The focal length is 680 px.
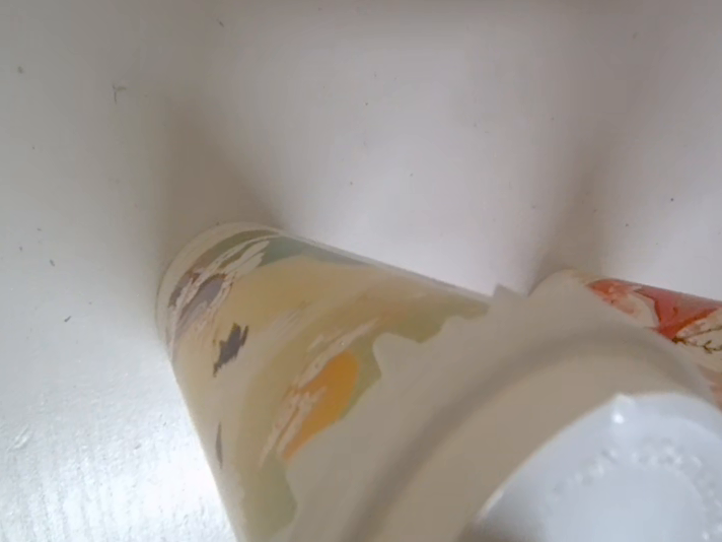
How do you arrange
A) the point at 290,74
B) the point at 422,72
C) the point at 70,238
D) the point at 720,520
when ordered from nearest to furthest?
the point at 720,520
the point at 70,238
the point at 290,74
the point at 422,72

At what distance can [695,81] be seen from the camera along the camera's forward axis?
345 millimetres

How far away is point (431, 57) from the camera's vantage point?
0.886ft

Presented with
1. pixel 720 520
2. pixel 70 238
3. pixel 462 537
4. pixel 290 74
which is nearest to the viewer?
pixel 462 537

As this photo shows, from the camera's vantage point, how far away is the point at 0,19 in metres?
0.201

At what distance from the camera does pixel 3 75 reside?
204 millimetres

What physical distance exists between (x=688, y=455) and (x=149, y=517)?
20.4 centimetres

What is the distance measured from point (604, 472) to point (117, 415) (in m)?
0.186

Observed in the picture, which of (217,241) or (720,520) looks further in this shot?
(217,241)

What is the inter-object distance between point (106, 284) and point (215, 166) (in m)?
0.053

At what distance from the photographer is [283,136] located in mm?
249

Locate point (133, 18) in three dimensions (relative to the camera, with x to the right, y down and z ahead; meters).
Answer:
(-0.074, -0.077, 0.217)

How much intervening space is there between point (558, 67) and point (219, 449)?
226 mm

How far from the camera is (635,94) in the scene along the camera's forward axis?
32.6cm

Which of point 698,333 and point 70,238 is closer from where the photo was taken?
point 70,238

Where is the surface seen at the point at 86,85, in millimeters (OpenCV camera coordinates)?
(-88, -56, 215)

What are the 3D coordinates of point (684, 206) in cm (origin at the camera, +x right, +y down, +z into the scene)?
(17.3, -3.3, 36.0)

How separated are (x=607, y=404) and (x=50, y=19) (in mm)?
192

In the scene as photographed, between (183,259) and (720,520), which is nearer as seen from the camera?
(720,520)

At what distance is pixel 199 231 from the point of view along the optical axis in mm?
242

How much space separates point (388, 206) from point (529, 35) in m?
0.096

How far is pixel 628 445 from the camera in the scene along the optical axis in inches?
4.19

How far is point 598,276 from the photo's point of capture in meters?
0.332
